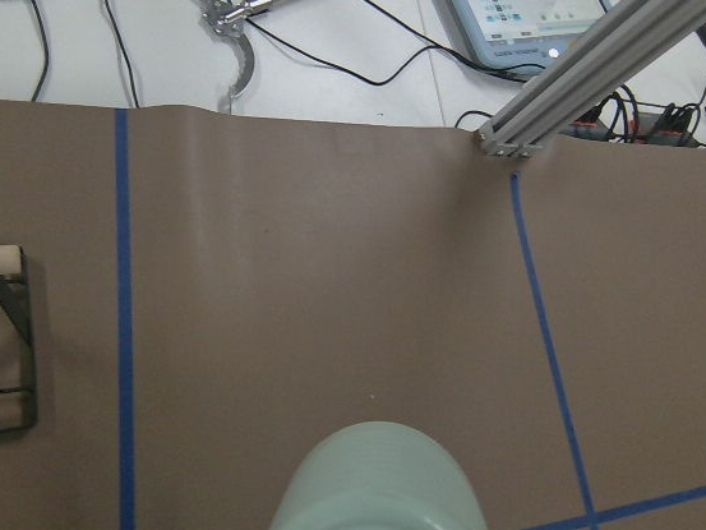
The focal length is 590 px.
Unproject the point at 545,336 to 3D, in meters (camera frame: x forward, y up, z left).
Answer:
(0.616, -0.073, -0.197)

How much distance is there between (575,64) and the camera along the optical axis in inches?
21.78

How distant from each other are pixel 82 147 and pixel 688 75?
3.368 feet

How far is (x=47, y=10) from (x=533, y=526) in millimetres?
710

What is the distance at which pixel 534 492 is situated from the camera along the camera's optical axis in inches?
21.85

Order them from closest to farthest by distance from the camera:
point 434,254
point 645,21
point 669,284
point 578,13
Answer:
point 645,21
point 434,254
point 669,284
point 578,13

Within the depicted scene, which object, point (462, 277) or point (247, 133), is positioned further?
point (462, 277)

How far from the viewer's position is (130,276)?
1.533 ft

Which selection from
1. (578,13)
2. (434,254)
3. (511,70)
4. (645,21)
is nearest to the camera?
(645,21)

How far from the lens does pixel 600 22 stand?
0.520m

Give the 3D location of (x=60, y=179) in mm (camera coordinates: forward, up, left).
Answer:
(467, 69, 235)

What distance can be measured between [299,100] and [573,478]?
0.509 m

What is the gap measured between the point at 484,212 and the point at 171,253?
32.9cm

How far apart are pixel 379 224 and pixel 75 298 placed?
27.9 cm

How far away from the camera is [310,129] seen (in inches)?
22.76

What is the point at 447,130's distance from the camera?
2.128 feet

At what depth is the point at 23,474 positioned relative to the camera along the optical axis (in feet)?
1.305

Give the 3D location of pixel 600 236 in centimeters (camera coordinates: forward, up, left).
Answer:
(69.1, 3.2, -28.4)

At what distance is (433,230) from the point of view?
1.970 feet

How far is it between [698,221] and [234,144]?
23.66 inches

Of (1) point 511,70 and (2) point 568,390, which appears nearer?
(2) point 568,390

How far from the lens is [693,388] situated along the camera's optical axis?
67.8 cm

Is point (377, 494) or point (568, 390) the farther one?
point (568, 390)
